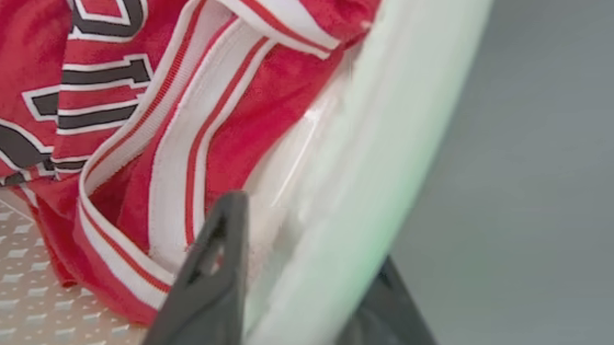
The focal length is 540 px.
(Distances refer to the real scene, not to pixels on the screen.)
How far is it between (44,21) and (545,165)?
0.215 m

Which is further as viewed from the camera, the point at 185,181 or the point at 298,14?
the point at 185,181

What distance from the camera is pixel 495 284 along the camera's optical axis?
239 millimetres

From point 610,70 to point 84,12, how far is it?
0.705 ft

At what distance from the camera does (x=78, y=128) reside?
0.212 m

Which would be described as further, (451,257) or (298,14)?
(451,257)

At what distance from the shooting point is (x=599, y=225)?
23.3 cm

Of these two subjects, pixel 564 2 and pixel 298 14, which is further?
pixel 564 2

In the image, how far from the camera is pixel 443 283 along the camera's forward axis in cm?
24.3

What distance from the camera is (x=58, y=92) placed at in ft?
0.674

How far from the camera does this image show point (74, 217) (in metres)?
0.228

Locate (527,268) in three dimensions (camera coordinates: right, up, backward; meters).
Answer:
(0.096, -0.042, -0.238)

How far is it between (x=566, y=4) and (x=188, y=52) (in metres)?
0.162

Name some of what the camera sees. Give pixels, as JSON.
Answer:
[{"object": "handle", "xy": [412, 73]}]

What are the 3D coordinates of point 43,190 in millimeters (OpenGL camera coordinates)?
(-117, -8, -231)

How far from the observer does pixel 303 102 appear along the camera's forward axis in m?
0.243

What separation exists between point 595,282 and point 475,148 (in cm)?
7.6

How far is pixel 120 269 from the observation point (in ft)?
0.697
